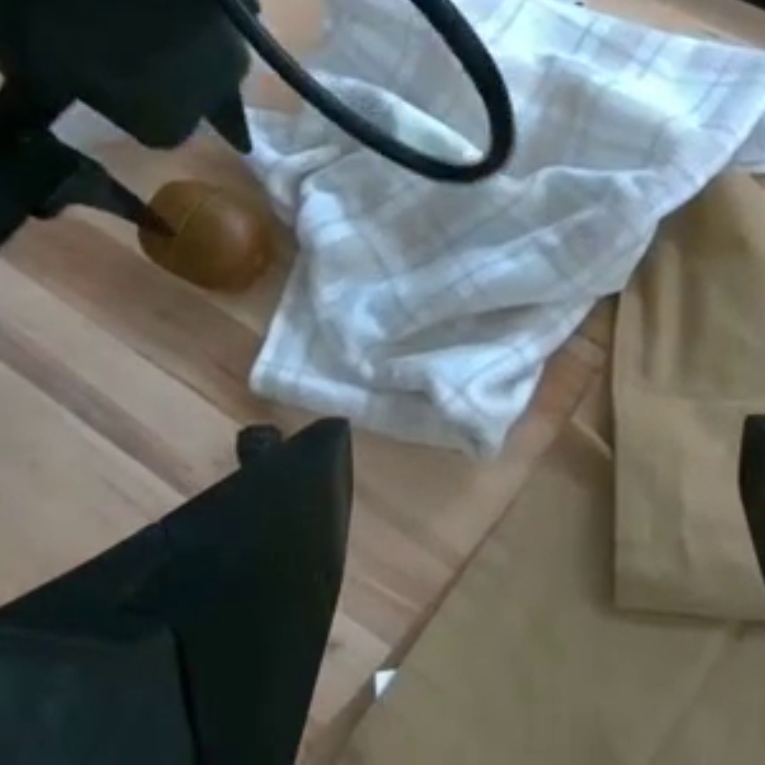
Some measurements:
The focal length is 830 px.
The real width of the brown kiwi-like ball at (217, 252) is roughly 6.0 cm.
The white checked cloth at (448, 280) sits 40.2 cm from the camera.
